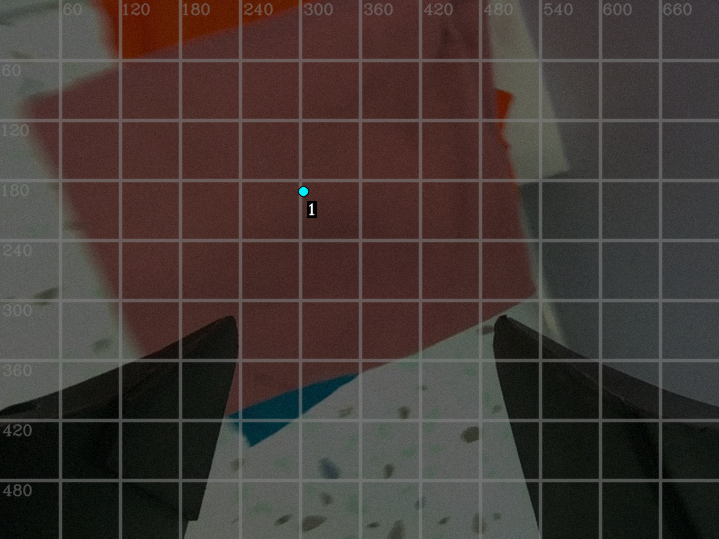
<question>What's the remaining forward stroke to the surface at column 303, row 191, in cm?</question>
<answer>12.1 centimeters</answer>
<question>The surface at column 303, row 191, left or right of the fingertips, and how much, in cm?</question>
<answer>Left by 3.6 centimeters</answer>
